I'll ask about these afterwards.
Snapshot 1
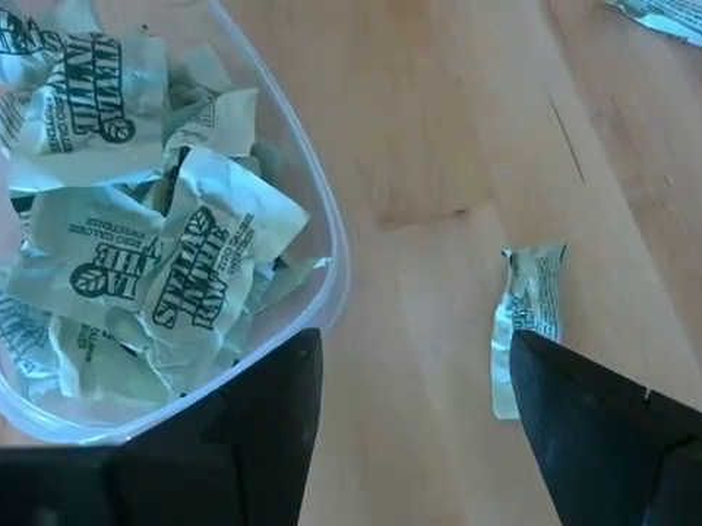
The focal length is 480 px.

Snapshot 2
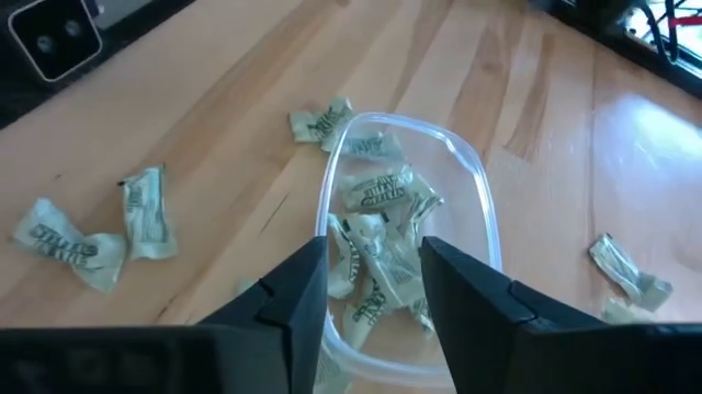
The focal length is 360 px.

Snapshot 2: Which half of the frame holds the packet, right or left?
right

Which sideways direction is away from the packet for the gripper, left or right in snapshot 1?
left

